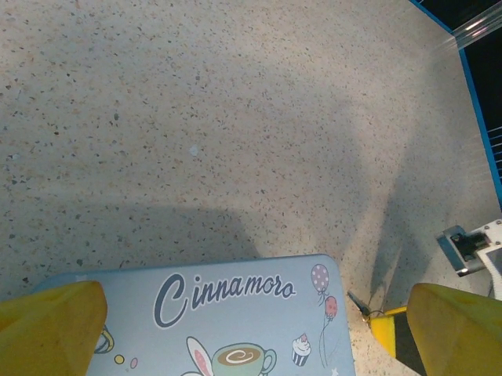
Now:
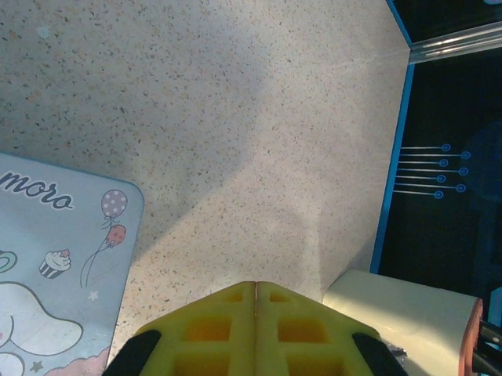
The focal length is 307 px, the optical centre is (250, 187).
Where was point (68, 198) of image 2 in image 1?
[290, 285]
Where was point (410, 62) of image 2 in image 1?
[459, 48]
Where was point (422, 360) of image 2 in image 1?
out of view
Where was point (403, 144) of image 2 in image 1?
[488, 127]
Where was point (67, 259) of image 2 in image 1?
[306, 343]
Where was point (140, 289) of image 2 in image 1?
hidden
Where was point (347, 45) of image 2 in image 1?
[403, 59]
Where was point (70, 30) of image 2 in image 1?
[209, 141]
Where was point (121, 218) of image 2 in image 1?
[329, 290]
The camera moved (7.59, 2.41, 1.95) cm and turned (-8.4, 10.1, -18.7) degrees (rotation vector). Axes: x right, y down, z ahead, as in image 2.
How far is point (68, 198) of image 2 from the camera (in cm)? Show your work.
Same point in image 1: (290, 285)
Lens distortion: small
Corrected for the turn = (290, 285) rotated by (8.4, -10.1, 18.7) degrees = (211, 237)
Disparity in x = 211 - 68 = 143 px
Pixels from centre = 211 - 250 = -39 px
Depth = (focal length * move right - pixels from centre * move ahead) / disparity = (307 * 7.59 - (-39) * 1.95) / 143 = (2330.13 - (-76.05)) / 143 = 2406.18 / 143 = 16.8 cm
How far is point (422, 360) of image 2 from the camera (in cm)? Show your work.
Same point in image 1: out of view, so can't triangulate
Depth by eye: about 40.2 cm
